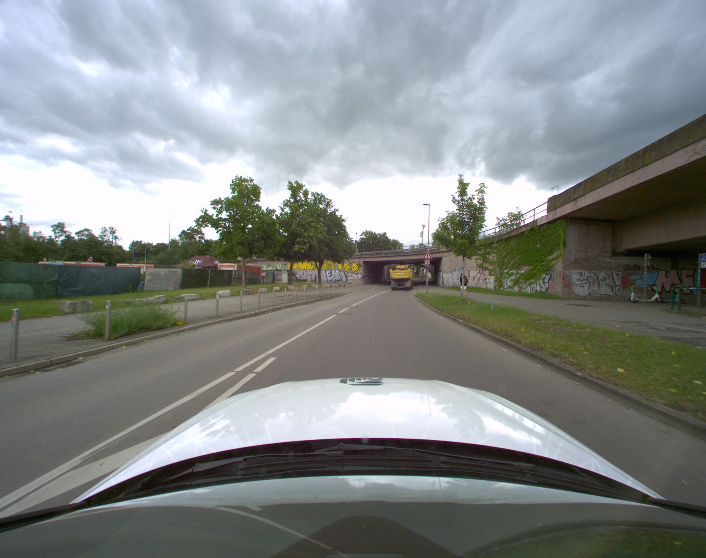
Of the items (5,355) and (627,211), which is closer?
(5,355)

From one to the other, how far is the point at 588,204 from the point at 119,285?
2951 cm

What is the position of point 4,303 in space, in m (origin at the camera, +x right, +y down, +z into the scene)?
(-15.58, 1.13, 11.65)

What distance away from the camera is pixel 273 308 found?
43.9ft

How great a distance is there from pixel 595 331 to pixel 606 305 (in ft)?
33.3

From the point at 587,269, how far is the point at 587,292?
1569 mm

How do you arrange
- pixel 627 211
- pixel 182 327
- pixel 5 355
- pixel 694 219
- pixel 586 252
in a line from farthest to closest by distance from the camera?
pixel 586 252 → pixel 627 211 → pixel 694 219 → pixel 182 327 → pixel 5 355

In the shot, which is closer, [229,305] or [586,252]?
[229,305]

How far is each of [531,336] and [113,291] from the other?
22.3 meters

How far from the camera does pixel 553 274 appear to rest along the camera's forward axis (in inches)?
758

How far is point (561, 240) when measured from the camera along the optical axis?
59.7 ft

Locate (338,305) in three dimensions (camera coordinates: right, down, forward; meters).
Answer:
(-1.13, 1.62, 15.50)

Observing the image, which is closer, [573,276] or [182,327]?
[182,327]

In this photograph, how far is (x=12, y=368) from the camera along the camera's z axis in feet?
14.1

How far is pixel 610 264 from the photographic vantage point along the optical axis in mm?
17904

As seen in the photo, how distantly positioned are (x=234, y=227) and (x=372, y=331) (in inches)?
732

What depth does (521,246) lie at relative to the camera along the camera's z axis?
23679 millimetres

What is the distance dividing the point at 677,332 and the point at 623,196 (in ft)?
37.6

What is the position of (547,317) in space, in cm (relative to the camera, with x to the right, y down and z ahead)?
(622, 129, 867)

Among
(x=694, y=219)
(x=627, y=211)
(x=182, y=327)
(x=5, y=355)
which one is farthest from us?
(x=627, y=211)

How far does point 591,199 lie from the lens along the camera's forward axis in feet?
50.3

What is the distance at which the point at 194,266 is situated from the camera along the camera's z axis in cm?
2803

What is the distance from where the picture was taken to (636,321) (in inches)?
332
